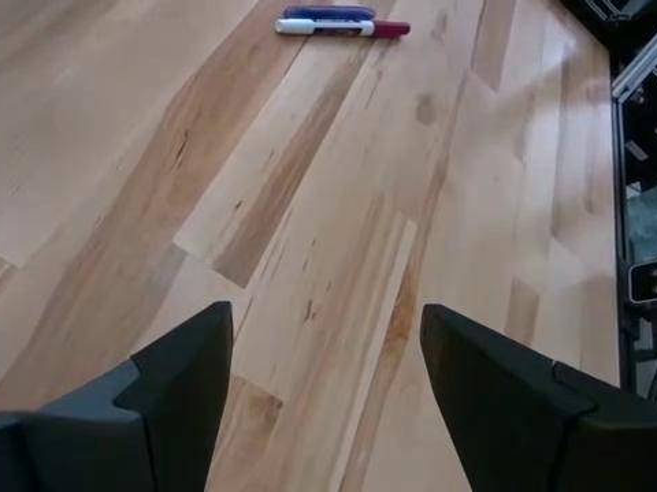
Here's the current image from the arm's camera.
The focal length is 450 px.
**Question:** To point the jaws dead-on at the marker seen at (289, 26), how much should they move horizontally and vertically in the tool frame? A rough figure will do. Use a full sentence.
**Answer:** The horizontal and vertical correction to target the marker seen at (289, 26) is 1 cm left and 10 cm up.

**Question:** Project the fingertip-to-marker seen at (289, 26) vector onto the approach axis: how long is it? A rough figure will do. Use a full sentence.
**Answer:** Looking down the gripper's axis, the fingertips are behind the marker seen at (289, 26) by 25 cm.

